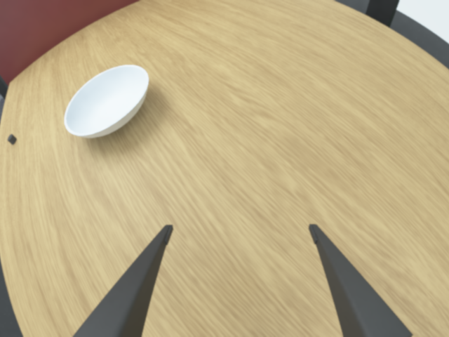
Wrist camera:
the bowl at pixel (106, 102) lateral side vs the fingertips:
left
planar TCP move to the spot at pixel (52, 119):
left 337 mm / up 58 mm
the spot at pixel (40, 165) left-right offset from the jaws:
left 311 mm
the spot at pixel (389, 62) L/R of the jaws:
right
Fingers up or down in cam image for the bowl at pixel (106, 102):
up
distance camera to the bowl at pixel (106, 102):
291 mm
